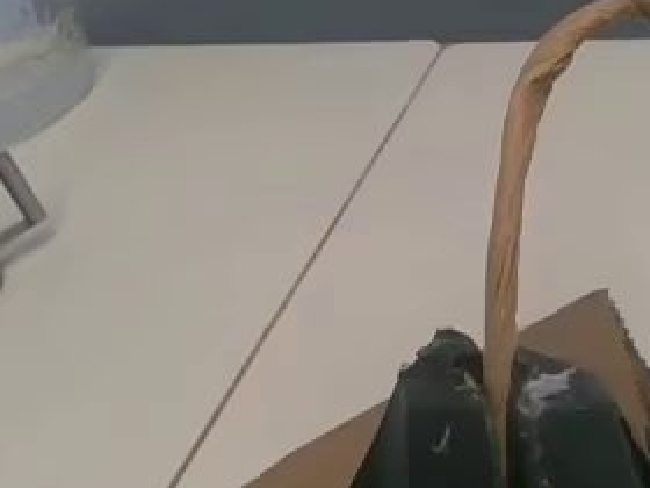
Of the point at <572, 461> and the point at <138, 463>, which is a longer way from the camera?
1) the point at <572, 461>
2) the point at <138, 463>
2) the point at <138, 463>
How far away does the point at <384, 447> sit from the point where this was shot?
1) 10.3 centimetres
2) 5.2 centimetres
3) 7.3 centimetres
3) 7.3 centimetres
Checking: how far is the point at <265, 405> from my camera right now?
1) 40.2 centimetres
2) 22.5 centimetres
1) 40.2 centimetres
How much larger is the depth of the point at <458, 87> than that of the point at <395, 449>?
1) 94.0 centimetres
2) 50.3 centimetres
2) 50.3 centimetres
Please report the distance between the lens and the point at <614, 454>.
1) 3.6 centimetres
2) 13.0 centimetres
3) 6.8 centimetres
3) 6.8 centimetres
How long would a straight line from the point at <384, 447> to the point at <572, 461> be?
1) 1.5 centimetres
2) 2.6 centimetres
1) 1.5 centimetres
